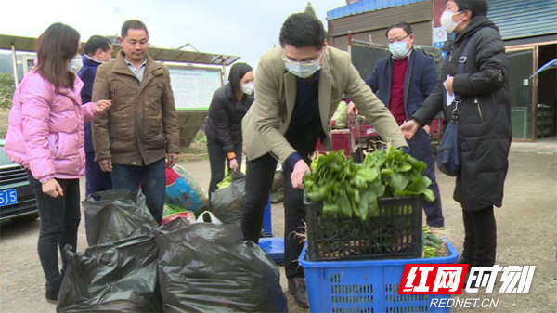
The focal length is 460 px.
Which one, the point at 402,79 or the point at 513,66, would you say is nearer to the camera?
the point at 402,79

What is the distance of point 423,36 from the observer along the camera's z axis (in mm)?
10555

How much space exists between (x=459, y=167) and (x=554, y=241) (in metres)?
1.74

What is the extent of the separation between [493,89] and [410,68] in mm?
1458

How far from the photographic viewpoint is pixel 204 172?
8.91m

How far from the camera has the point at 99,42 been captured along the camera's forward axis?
389cm

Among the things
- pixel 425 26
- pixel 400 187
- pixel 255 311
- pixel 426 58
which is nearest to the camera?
pixel 400 187

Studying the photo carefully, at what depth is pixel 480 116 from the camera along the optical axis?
271cm

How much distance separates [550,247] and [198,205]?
3187mm

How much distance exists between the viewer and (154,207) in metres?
3.51

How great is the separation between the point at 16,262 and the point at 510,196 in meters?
5.51

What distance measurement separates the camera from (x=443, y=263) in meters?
1.92

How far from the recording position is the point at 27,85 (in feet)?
9.21

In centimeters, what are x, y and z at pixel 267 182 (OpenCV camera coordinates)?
(-7, 17, 294)

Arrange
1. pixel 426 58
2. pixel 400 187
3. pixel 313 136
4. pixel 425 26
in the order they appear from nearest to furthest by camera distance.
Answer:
pixel 400 187, pixel 313 136, pixel 426 58, pixel 425 26

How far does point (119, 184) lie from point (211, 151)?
1.50m

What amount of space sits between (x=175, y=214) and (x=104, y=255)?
1848 millimetres

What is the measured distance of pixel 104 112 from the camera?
330cm

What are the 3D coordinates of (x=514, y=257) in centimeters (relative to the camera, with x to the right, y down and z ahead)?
(181, 78, 351)

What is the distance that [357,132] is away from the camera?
6.71 m

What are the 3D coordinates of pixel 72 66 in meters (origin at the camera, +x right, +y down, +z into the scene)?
(-1.37, -0.60, 3.05)

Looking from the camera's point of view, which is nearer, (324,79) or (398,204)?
(398,204)

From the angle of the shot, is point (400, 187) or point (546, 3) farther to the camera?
point (546, 3)
